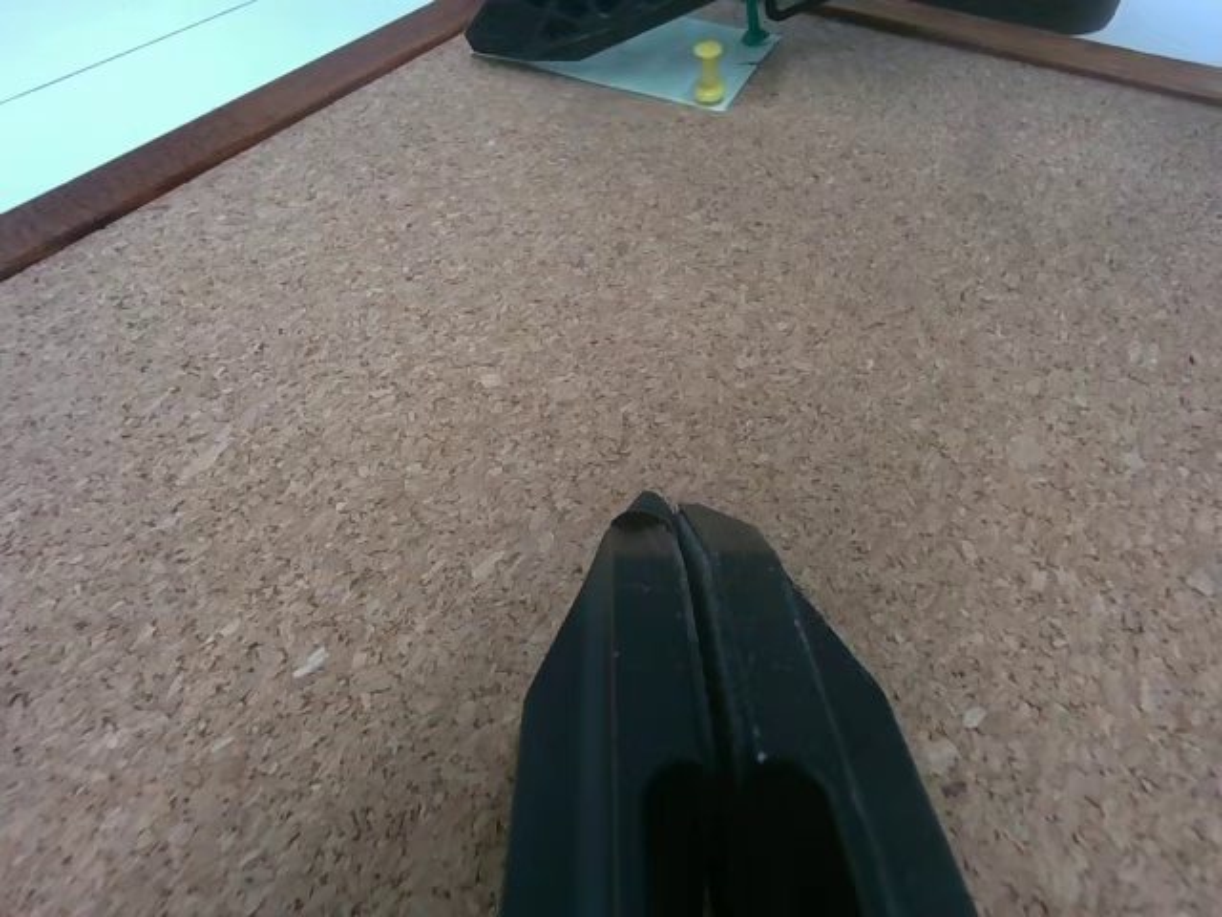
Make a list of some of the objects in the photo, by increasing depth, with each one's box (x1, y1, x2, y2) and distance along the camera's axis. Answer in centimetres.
1. yellow push pin: [693, 40, 726, 105], 18.9 cm
2. light green paper: [531, 17, 779, 111], 20.3 cm
3. green push pin: [743, 0, 769, 46], 20.9 cm

